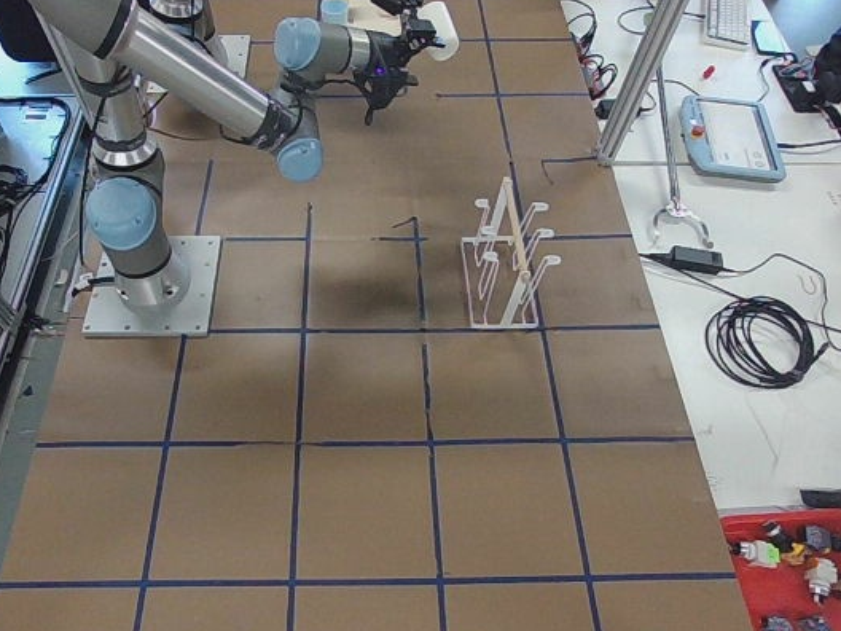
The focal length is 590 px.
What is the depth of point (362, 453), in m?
1.05
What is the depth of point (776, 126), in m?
1.55
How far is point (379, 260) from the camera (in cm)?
126.7
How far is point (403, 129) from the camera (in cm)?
147.5
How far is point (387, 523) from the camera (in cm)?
99.4
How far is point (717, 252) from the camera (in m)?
1.35
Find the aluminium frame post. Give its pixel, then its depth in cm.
(668, 16), 109.9 cm
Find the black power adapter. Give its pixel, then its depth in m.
(703, 260), 1.342 m
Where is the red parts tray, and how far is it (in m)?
(805, 572), 1.001 m
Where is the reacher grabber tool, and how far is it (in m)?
(676, 211), 1.411 m
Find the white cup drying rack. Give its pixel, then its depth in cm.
(516, 274), 102.5 cm
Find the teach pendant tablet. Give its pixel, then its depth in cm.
(735, 139), 152.4 cm
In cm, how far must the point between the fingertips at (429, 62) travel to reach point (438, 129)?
34.9
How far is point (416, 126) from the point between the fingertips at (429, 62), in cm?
35.4
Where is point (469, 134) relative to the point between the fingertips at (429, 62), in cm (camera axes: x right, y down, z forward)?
13.9, 1.1, 33.2
